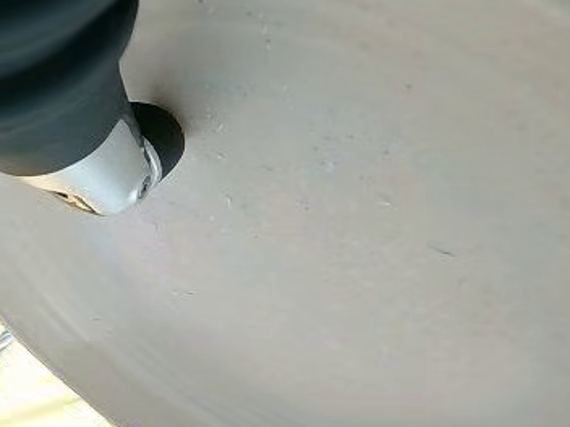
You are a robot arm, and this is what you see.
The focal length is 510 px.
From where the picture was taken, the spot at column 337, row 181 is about 14cm away.
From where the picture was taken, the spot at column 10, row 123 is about 6cm away.
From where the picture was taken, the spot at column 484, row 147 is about 12cm away.
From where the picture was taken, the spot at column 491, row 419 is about 18cm away.
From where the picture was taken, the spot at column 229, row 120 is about 13cm away.
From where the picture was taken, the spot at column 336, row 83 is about 11cm away.
